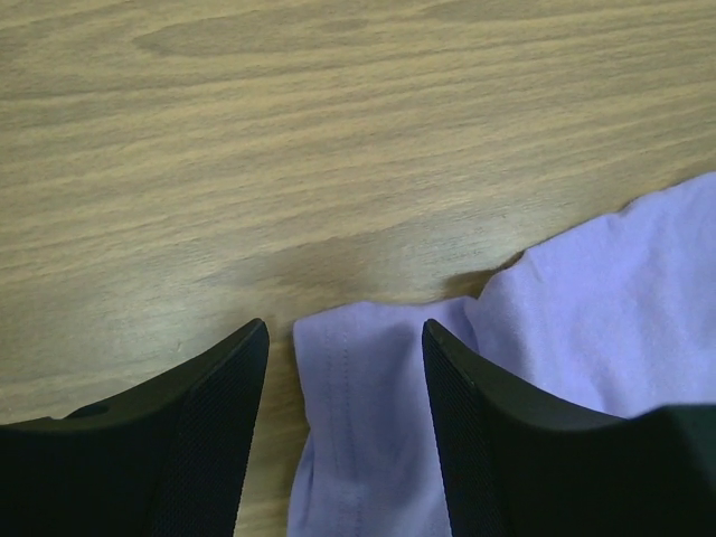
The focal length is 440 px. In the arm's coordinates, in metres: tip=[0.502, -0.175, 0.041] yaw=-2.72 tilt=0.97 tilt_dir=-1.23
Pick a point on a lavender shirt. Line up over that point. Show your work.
Lavender shirt: at (358, 415)
Where the gripper would land: (339, 327)
Offset right in the image ≈ 0.007 m
Offset up in the image ≈ -0.033 m
Image right, in the arm's axes = (cos(yaw), sin(yaw)) = (cos(-2.72), sin(-2.72)) = (-0.912, -0.409)
Image up, in the arm's axes = (-sin(yaw), cos(yaw)) = (0.409, -0.912)
Move = offset right × image right + offset up × image up = 0.007 × (-0.912, -0.409) + (-0.033) × (0.409, -0.912) = (-0.020, 0.027) m
Goal = tip + move = (0.502, -0.175) + (-0.020, 0.027) = (0.482, -0.148) m
Distance to move = √((-0.020)² + 0.027²) = 0.034 m
Lined up before the move (within 0.02 m)? 0.034 ≥ 0.02, so no
